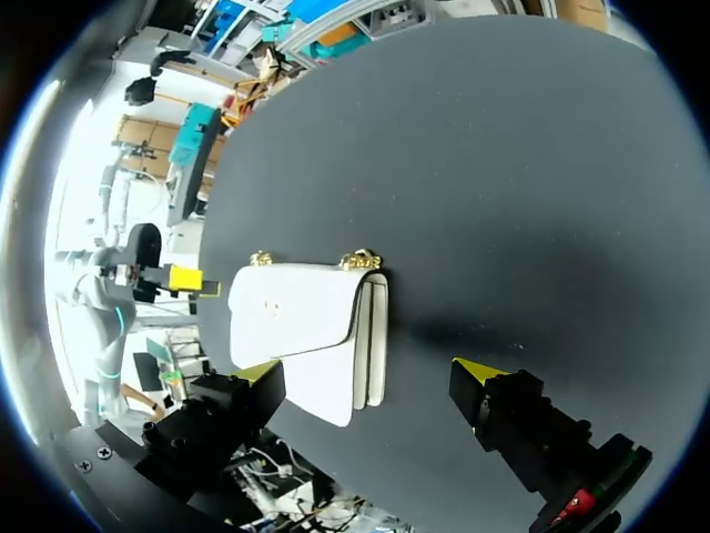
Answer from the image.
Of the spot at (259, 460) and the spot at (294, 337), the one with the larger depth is the spot at (259, 460).
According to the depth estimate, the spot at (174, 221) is 112cm from the camera.
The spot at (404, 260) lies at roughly 20cm from the camera.
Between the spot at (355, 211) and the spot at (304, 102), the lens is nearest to the spot at (355, 211).
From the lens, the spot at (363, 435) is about 22cm away.
